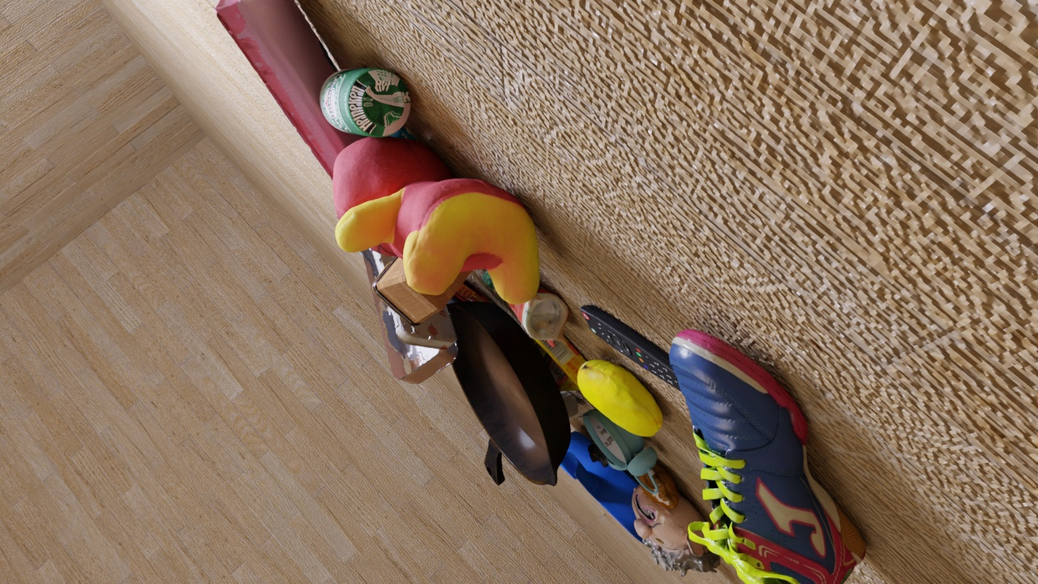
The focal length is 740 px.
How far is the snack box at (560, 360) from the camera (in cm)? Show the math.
Edge pixels: (549, 339), (577, 389)
Physical span ≈ 6.4 cm
Span in pixels = √((577 − 549)² + (389 − 339)²) = 57 px
Depth = focal length × physical span / span in pixels = 740 × 6.4 / 57 = 83.1 cm
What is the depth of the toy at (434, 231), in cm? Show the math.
Edge pixels: (333, 169), (538, 286)
Physical span ≈ 19.3 cm
Span in pixels = √((538 − 333)² + (286 − 169)²) = 236 px
Depth = focal length × physical span / span in pixels = 740 × 19.3 / 236 = 60.5 cm
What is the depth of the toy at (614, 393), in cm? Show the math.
Edge pixels: (580, 365), (660, 428)
Physical span ≈ 9.5 cm
Span in pixels = √((660 − 580)² + (428 − 365)²) = 102 px
Depth = focal length × physical span / span in pixels = 740 × 9.5 / 102 = 68.9 cm
